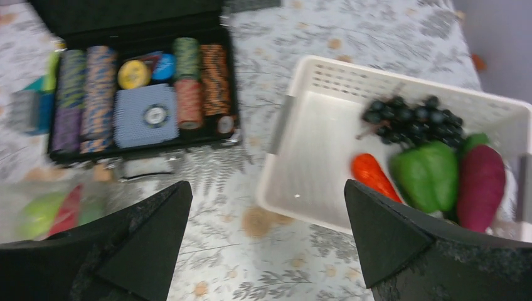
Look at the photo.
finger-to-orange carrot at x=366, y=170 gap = 25.1 cm
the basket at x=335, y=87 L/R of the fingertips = right
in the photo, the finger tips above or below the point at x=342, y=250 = above
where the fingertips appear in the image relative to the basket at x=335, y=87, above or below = below
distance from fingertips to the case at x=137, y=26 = 43.5 cm
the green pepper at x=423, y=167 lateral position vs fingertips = 19.1 cm to the right
